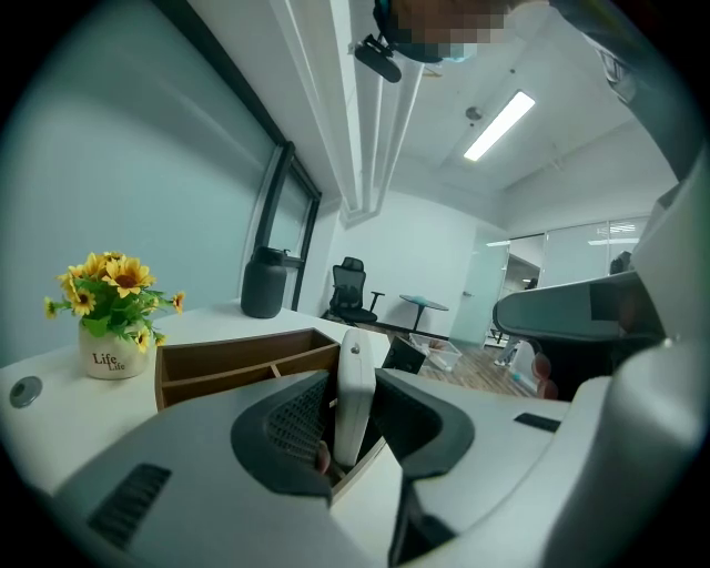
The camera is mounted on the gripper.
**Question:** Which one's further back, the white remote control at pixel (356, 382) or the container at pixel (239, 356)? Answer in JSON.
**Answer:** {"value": "container"}

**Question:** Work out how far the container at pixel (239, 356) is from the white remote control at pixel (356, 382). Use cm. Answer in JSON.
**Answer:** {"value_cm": 14.9}

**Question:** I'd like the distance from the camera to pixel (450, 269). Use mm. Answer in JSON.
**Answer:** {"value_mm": 2825}

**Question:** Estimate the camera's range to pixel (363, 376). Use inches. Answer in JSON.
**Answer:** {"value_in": 3.3}

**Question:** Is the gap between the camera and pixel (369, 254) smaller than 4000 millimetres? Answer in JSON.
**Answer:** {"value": true}

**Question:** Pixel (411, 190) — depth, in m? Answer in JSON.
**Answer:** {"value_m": 2.741}

